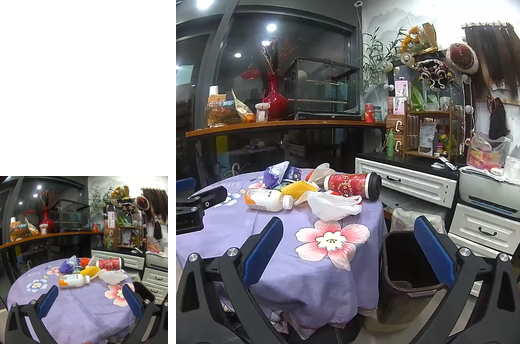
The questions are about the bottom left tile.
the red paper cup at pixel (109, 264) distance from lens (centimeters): 47.0
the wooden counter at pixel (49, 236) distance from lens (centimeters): 74.3
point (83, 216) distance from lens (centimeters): 150.5
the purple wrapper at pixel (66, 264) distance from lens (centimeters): 42.1
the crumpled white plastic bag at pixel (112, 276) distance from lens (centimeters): 30.6
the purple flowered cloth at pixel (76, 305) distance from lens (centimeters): 24.8
